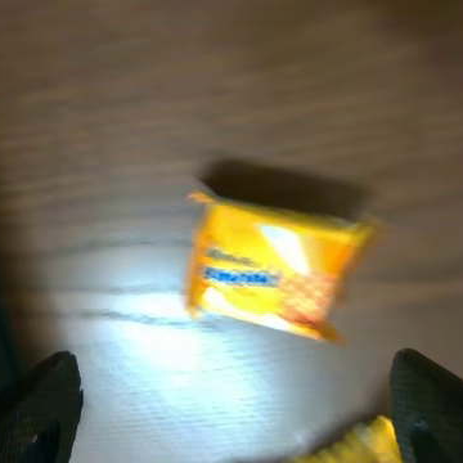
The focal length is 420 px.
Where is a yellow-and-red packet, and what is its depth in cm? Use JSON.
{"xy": [274, 255], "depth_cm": 16.9}
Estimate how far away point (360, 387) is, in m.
0.214
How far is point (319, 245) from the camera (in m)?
0.167
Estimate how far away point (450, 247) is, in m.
0.189
